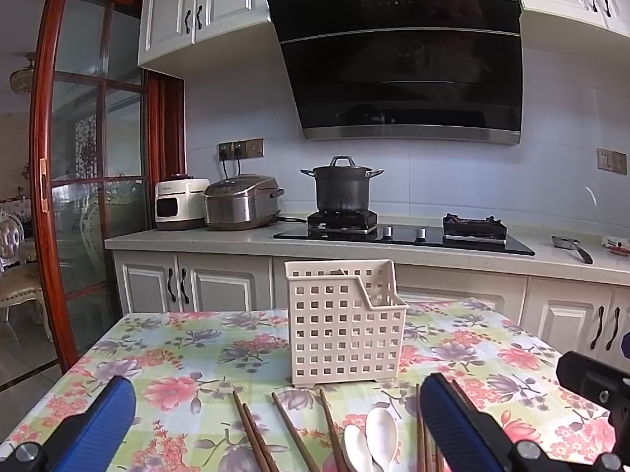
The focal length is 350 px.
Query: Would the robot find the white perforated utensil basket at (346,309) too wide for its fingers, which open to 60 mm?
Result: Yes
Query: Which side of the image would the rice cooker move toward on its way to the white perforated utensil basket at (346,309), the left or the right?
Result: Right
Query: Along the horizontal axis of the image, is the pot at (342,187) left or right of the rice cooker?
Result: Right
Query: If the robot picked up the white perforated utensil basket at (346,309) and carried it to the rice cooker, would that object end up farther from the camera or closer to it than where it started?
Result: Farther
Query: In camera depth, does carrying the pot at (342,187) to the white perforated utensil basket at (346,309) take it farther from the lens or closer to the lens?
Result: Closer
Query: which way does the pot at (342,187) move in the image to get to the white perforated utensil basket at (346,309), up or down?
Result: Down
